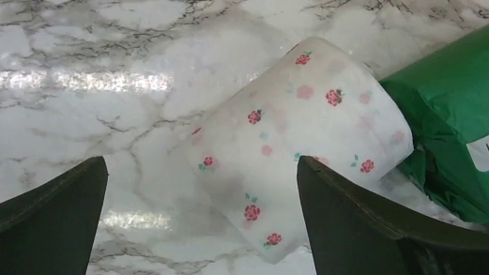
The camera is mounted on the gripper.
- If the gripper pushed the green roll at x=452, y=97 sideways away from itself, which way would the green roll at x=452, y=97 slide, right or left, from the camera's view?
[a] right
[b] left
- a
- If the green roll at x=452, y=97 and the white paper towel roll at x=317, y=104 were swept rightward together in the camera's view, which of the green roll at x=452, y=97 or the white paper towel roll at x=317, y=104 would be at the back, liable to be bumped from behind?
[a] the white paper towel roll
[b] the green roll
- a
